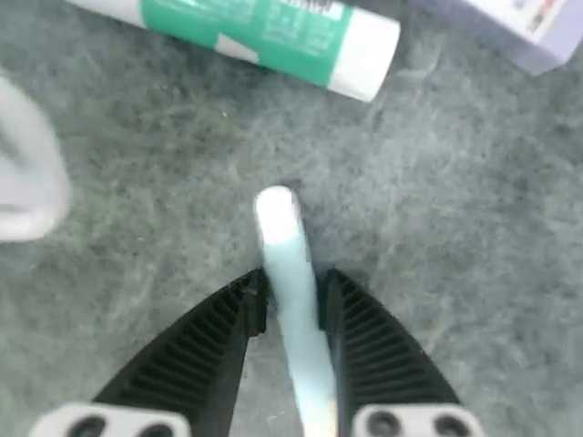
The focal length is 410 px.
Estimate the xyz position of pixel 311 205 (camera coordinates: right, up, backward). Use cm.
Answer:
(0.3, 0.4, -11.7)

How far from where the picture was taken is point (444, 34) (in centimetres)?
11.0

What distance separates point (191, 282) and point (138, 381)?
0.040 meters

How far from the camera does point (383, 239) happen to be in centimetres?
11.8

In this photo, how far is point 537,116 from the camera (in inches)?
4.40

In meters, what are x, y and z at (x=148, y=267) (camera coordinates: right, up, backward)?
(-0.044, -0.014, -0.121)

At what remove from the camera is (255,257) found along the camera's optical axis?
12.0 centimetres

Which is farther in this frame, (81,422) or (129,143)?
(129,143)

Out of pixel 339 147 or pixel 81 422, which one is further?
pixel 339 147

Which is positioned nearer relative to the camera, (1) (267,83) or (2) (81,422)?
(2) (81,422)

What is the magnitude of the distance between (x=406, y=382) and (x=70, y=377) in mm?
103

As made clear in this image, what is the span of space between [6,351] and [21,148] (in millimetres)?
63

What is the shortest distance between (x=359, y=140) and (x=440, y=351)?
0.219 ft

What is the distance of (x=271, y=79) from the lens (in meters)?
0.112

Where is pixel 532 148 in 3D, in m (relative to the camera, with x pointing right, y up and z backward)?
(0.064, 0.019, -0.113)

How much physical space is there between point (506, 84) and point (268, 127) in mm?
65

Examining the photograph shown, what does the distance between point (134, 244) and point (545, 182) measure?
11.8cm

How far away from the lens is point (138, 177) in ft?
0.385

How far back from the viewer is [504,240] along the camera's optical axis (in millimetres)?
117

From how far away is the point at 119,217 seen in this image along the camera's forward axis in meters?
0.119

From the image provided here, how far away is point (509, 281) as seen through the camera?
11.9 centimetres
